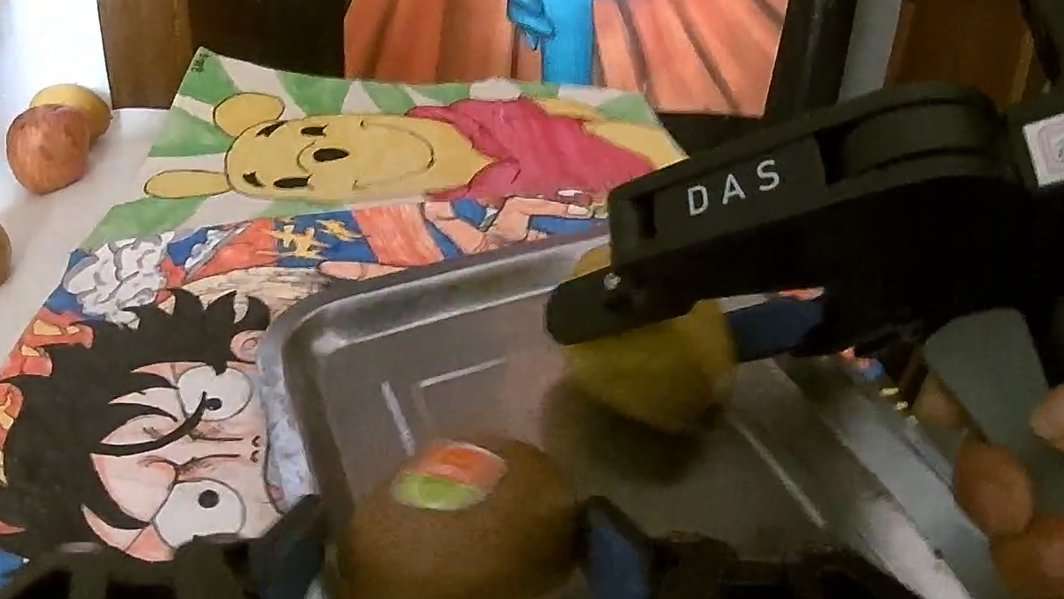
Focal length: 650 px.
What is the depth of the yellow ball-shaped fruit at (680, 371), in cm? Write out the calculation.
Real size: about 4.6 cm
Edge pixels: (596, 400), (736, 352)
Apparent size = sqrt((736 - 596)^2 + (400 - 352)^2) = 148 px
Depth = focal length * real size / apparent size = 650 * 4.6 / 148 = 20.2 cm
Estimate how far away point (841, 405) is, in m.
0.207
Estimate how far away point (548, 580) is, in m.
0.123
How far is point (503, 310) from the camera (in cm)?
26.2
